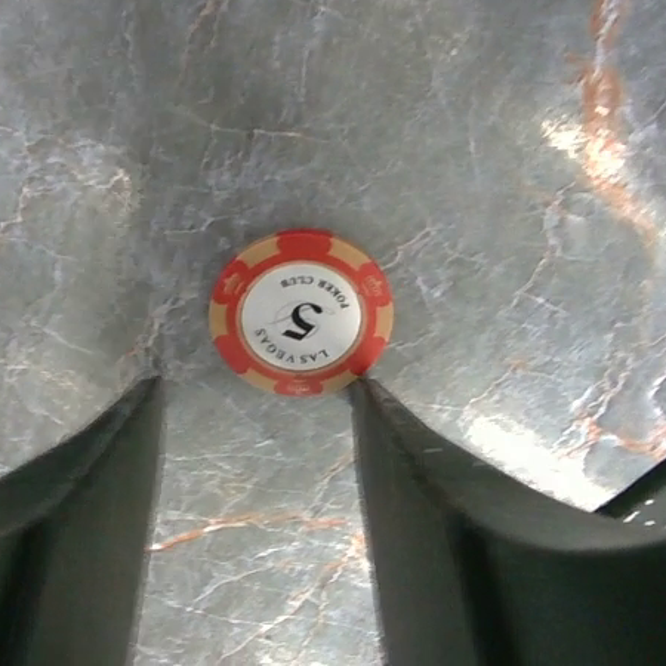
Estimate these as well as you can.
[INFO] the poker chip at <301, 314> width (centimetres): 4.0
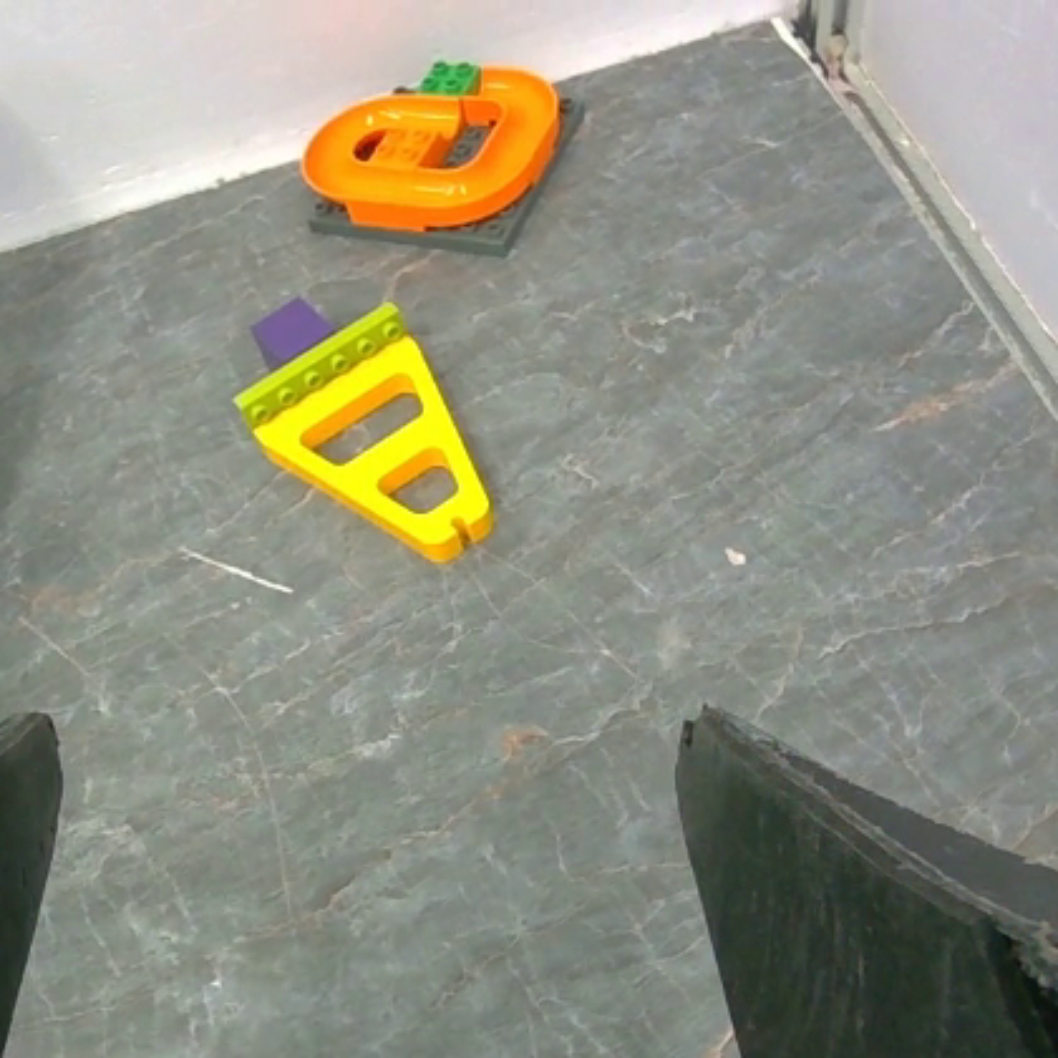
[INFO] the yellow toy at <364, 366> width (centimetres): 7.3
